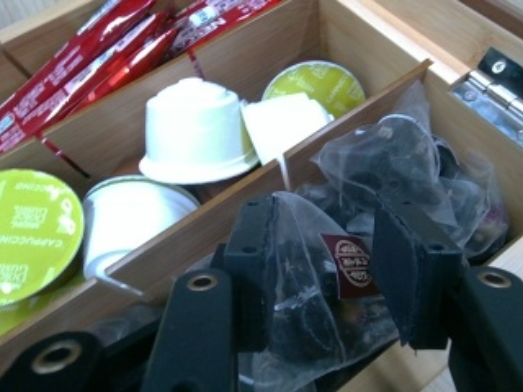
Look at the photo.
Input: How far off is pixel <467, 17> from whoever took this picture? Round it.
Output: around 12 cm
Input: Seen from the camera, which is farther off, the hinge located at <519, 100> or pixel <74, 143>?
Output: pixel <74, 143>
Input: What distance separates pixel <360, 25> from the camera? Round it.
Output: around 15 cm
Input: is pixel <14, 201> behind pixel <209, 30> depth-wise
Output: nope
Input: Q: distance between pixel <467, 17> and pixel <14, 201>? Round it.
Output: around 18 cm
